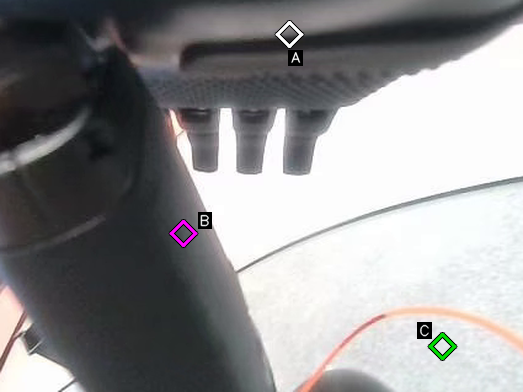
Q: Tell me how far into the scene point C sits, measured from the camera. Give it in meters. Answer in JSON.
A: {"value_m": 0.184}
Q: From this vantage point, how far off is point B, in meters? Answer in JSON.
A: {"value_m": 0.066}
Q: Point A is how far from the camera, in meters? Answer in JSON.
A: {"value_m": 0.051}
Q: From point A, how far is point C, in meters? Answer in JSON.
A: {"value_m": 0.182}
